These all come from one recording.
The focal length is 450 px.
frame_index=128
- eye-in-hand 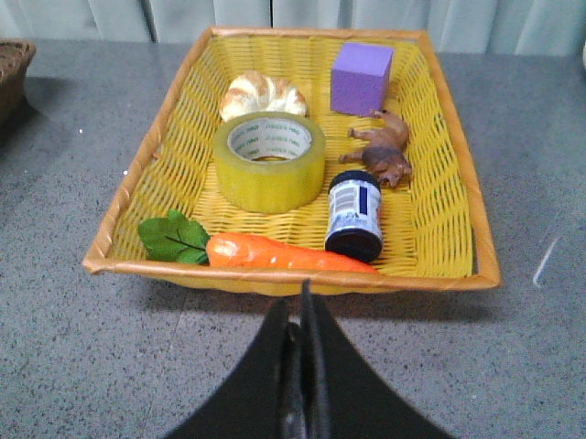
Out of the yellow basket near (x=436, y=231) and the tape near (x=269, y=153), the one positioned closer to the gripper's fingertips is the yellow basket.
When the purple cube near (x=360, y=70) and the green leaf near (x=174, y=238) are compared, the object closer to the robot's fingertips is the green leaf.
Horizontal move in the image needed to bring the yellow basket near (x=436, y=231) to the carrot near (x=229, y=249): left.
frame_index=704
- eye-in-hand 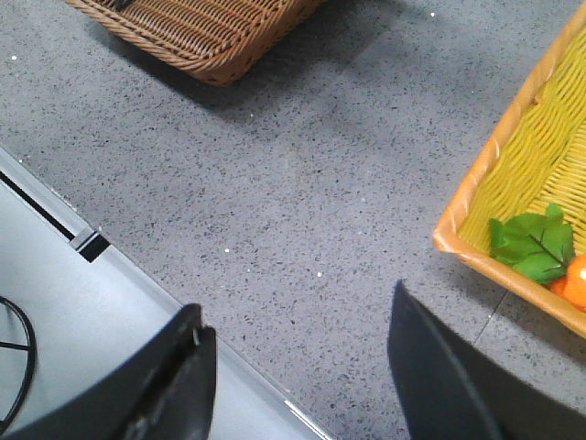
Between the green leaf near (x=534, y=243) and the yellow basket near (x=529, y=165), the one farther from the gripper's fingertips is the yellow basket.
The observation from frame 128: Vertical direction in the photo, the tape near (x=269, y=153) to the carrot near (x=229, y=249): down.
